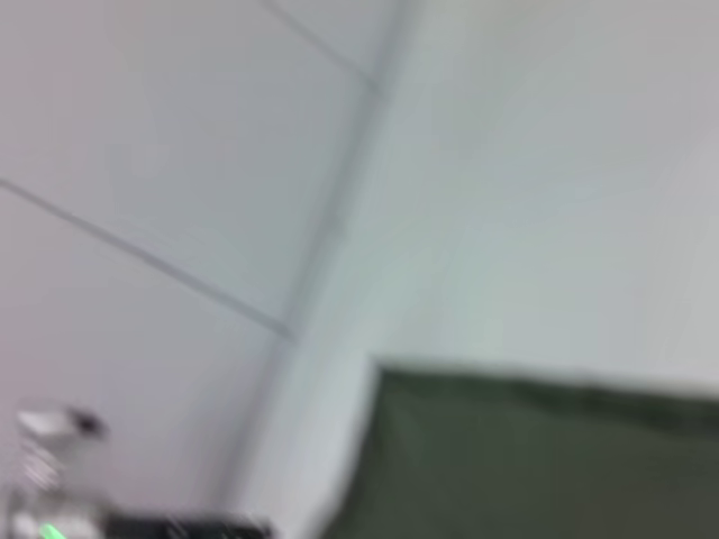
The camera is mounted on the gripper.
1. What depth would a depth sensor at the camera report for pixel (179,80)?
[A] 11.7 in
[B] 20.5 in
[C] 35.9 in
C
2. Please report the distance between the lens and pixel (655,361).
[A] 16.9 in
[B] 32.3 in
A
3. How far does pixel (342,496) sit from pixel (179,80)?
[A] 22.7 in
[B] 15.1 in
[C] 34.3 in
A
4. Taking pixel (342,496) as the closer one, how much farther is pixel (274,128)?
[A] 11.3 in
[B] 39.7 in
[C] 6.0 in
[D] 21.2 in
A
5. Find the depth of pixel (651,237).
[A] 18.7 in
[B] 39.8 in
A
6. Estimate the camera's range to pixel (320,277).
[A] 39.3 in
[B] 73.4 in
[C] 21.1 in
[D] 11.3 in
A
7. How far is pixel (314,373) from where the picture was taken?
[A] 10.1 in
[B] 34.9 in
[C] 18.8 in
[D] 5.4 in
B
